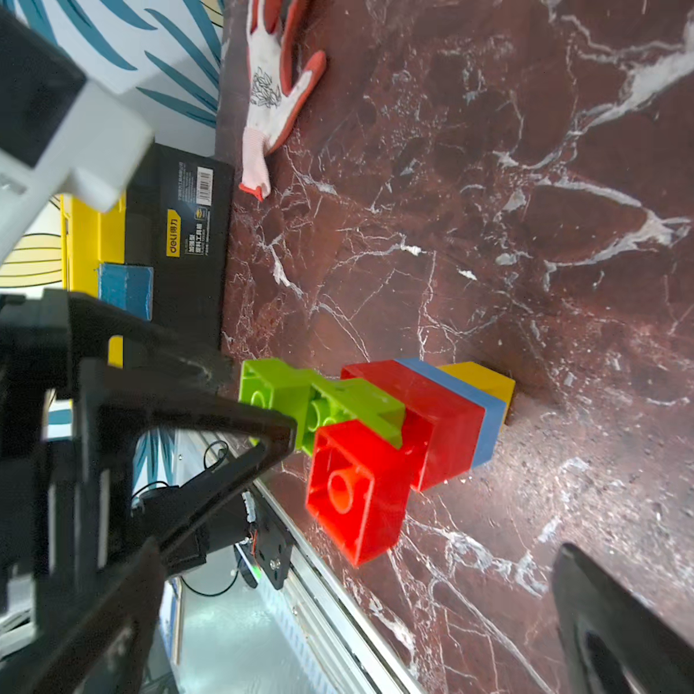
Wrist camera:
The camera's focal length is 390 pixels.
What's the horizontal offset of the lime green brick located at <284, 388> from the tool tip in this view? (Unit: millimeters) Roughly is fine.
32 to the left
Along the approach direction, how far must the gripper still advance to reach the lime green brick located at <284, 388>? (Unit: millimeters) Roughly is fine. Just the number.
79
